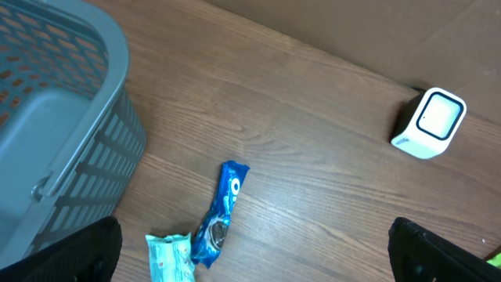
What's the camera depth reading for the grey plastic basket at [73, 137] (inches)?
8.4in.
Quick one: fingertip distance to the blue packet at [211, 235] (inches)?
14.3in.
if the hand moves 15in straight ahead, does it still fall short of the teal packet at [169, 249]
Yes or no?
No.
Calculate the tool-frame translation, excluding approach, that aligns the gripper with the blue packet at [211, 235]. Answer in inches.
2.7in left and 10.2in down.
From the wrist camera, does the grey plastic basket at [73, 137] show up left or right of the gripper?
Left.
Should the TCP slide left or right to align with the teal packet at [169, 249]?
Left.
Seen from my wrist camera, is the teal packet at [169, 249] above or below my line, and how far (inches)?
10.5in down.
